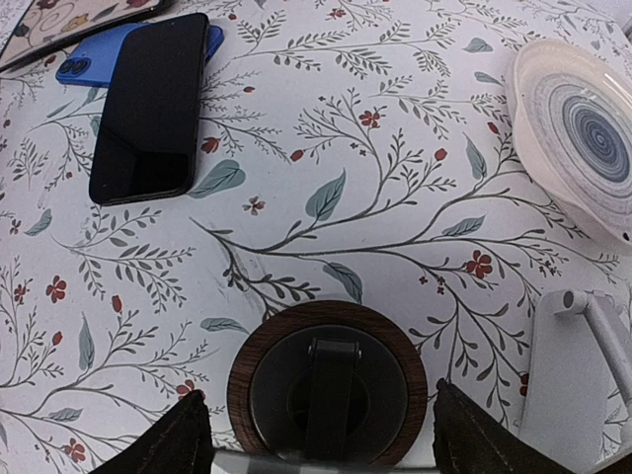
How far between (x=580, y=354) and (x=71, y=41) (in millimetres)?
472

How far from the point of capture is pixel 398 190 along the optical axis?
0.587 ft

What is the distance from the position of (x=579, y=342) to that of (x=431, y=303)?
102mm

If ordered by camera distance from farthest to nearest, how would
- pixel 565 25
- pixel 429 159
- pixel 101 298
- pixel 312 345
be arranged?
pixel 565 25 > pixel 429 159 > pixel 101 298 > pixel 312 345

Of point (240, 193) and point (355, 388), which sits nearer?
point (355, 388)

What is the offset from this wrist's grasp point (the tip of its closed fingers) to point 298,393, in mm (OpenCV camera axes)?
(-9, 16, 41)

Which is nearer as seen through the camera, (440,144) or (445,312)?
(445,312)

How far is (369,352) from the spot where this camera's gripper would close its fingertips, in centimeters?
5.2

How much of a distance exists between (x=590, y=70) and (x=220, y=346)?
0.355 metres

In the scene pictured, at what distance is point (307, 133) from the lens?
18.9 cm

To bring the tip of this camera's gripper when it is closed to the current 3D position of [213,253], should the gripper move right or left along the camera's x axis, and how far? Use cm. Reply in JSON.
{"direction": "left", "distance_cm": 5.4}

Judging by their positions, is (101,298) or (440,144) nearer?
(101,298)

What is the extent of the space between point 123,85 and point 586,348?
13.39 inches

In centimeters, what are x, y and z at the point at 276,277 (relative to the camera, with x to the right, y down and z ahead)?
(-1.9, 2.1, 16.3)

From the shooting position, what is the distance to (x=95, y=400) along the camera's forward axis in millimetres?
139

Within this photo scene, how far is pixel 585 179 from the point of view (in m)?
0.174

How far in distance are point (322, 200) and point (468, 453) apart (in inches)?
5.34

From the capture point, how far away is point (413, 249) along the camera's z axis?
0.168m

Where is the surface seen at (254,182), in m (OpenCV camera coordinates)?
(-0.034, -0.029, 0.179)

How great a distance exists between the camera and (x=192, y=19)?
0.201m

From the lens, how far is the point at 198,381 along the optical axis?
0.146m

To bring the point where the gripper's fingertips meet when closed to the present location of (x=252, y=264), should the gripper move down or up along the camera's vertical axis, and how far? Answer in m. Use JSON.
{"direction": "up", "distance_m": 0.038}

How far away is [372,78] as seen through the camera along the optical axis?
205 millimetres

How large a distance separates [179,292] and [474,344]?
15.3cm

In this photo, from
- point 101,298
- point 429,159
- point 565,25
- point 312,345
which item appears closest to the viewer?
point 312,345

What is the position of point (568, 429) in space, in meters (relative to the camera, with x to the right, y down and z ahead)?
(0.145, 0.112, 0.134)

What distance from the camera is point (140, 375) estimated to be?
0.146 metres
